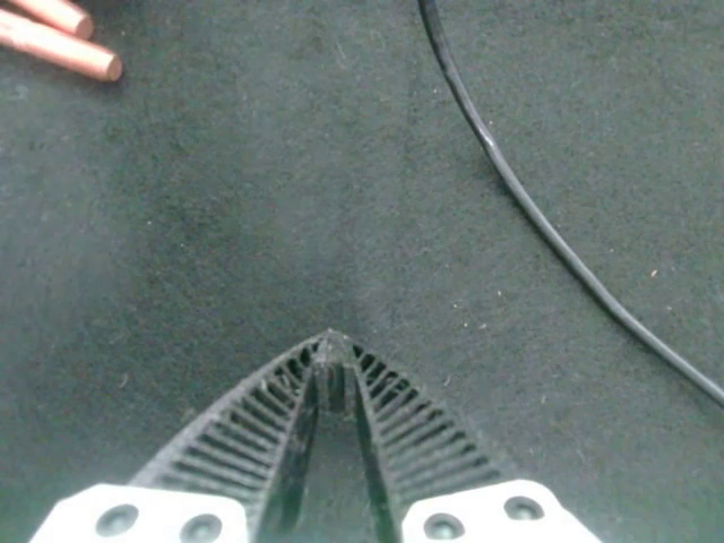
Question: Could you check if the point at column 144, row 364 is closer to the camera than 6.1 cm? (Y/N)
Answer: N

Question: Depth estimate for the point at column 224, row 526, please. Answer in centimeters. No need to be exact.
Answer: About 7 cm

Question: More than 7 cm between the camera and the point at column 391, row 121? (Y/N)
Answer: Y

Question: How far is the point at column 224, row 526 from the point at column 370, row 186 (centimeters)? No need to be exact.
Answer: About 11 cm

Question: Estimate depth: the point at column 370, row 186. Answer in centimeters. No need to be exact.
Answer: About 16 cm

